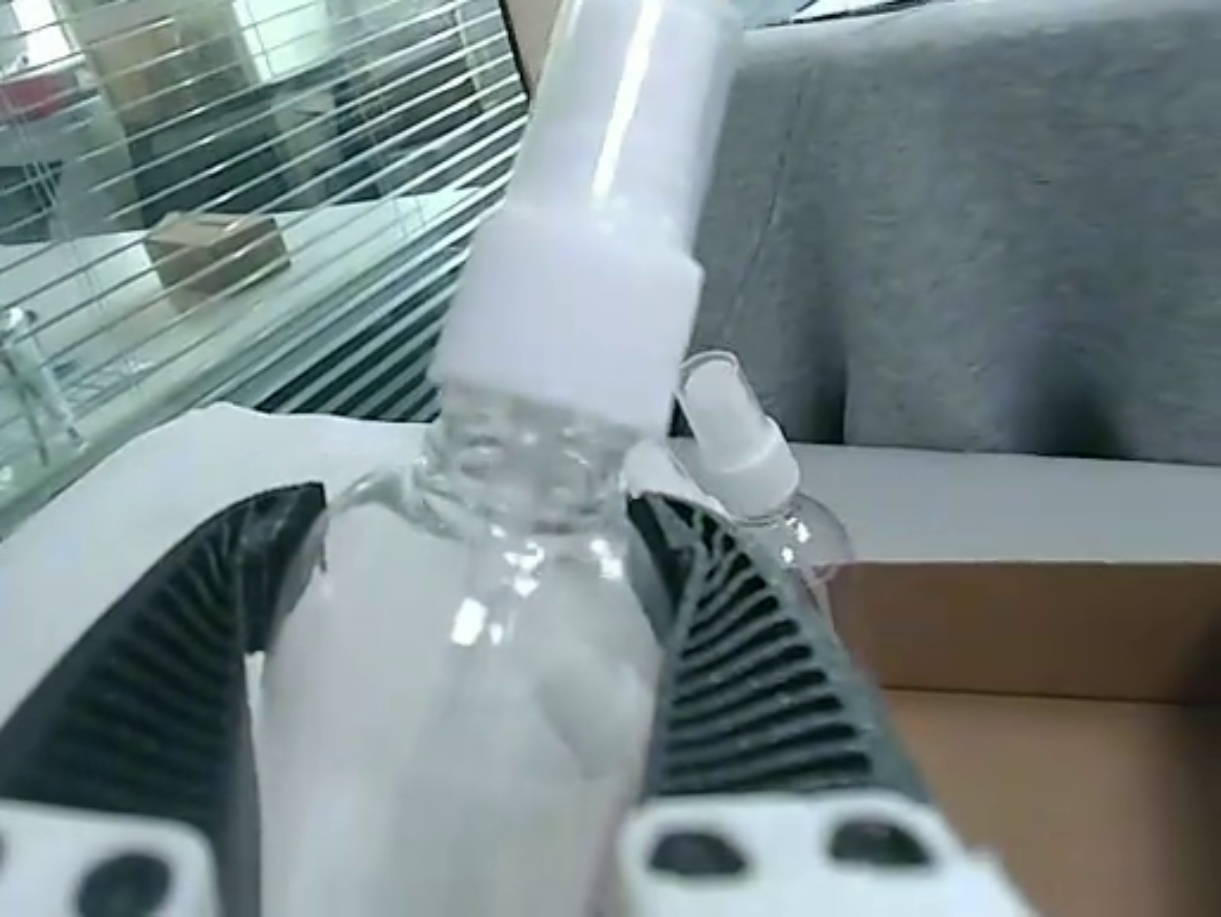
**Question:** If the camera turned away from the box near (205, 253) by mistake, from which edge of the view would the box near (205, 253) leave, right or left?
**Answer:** Left.

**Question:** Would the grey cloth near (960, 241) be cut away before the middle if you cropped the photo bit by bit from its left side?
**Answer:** No.

